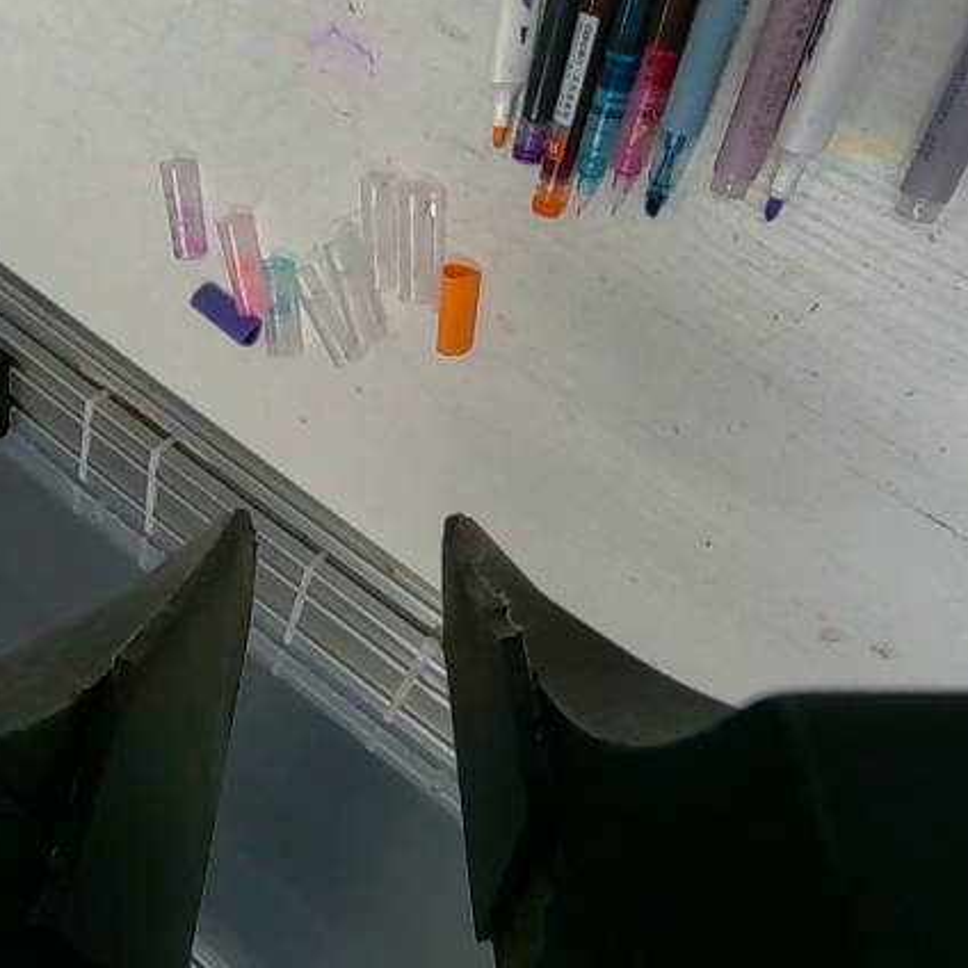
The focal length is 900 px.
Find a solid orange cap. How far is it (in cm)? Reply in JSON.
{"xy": [462, 277], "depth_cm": 29.9}
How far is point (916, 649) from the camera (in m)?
0.28
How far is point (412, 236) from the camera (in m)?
0.30
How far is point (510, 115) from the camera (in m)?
0.27
